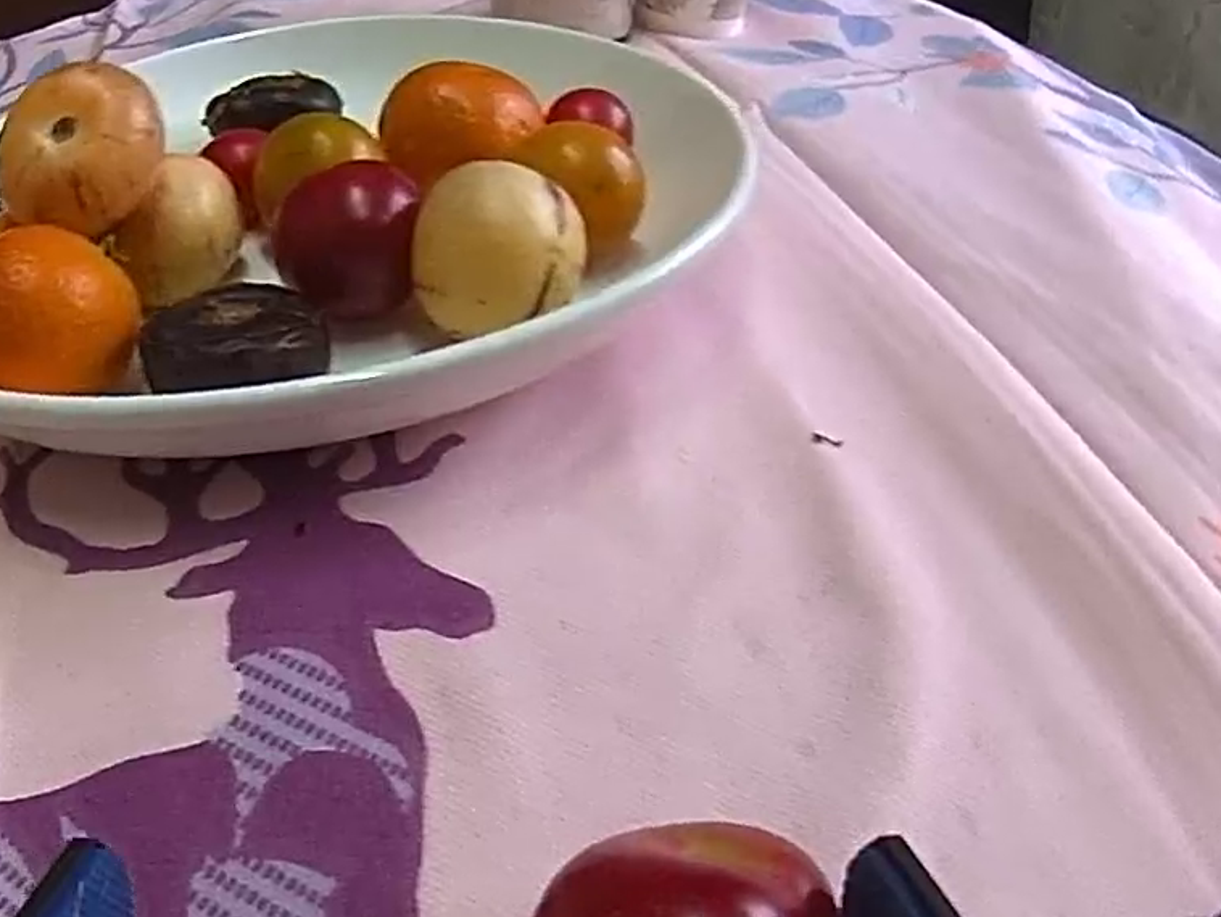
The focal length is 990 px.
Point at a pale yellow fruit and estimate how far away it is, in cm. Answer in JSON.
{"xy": [501, 237], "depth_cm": 19.6}
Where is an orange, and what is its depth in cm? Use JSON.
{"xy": [36, 310], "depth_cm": 18.3}
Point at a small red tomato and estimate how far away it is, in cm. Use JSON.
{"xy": [591, 99], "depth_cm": 26.7}
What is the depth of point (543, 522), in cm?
19.8
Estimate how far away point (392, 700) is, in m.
0.17
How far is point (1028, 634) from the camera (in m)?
0.17
